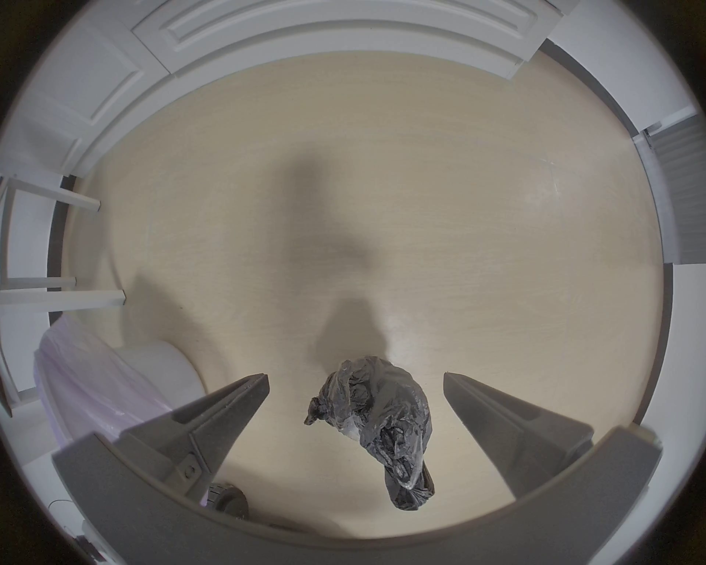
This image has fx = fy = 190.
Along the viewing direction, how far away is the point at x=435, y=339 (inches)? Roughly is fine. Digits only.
10
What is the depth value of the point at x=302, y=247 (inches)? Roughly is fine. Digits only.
10
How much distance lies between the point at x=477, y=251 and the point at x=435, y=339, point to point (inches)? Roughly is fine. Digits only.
5
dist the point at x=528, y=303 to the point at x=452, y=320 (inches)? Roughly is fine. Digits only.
6
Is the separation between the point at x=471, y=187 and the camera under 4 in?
no
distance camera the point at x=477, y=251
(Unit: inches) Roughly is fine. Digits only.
9
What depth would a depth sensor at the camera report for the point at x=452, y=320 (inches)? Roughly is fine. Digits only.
10
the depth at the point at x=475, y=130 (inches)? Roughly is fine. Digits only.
9
